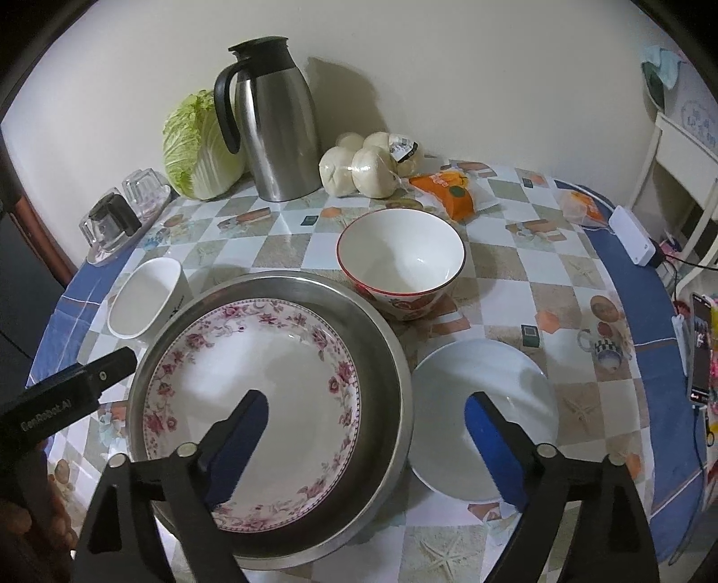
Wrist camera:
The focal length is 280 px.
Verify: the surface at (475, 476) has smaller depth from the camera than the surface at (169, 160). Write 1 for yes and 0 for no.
1

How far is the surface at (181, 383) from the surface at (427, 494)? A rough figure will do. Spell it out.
Twenty-three centimetres.

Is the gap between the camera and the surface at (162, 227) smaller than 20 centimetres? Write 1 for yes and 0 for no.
0

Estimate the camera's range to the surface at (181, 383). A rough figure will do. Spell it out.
Twenty centimetres.

